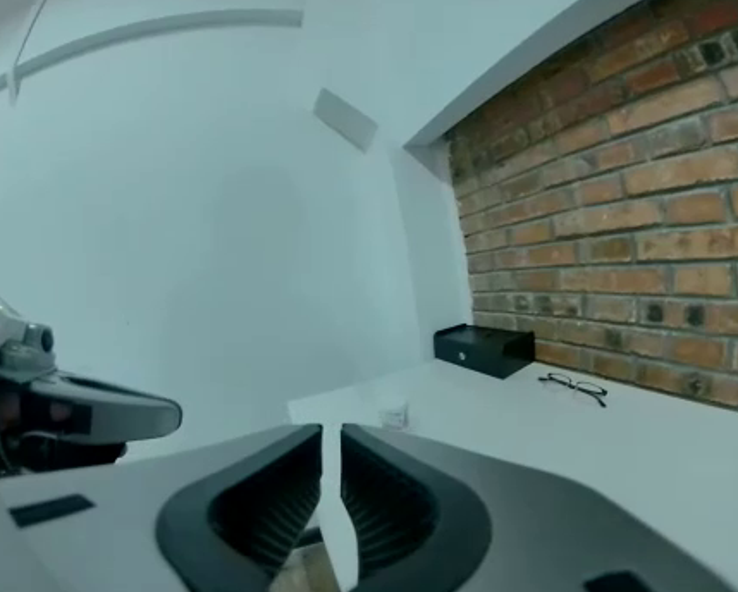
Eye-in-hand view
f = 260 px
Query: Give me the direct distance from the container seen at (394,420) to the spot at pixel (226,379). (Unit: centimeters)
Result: 56.3 cm
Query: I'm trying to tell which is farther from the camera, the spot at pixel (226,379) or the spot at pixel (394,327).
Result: The spot at pixel (394,327)
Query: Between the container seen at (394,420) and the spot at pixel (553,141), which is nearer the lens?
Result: The container seen at (394,420)
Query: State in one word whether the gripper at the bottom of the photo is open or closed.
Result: Closed
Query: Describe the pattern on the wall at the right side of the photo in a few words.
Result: Rows of reddish-brown bricks with mortar lines
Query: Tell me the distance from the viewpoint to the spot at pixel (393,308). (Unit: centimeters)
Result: 88.2 cm
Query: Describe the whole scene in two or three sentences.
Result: A gripper with dark ribbed fingers is held over a white surface in a room with a plain pale wall and a brick wall. A black box with a round lock-like detail and a pair of dark-framed glasses sit near the bricks, with a small whitish translucent item closer to the gripper. Part of another mechanical device is visible at the left edge.
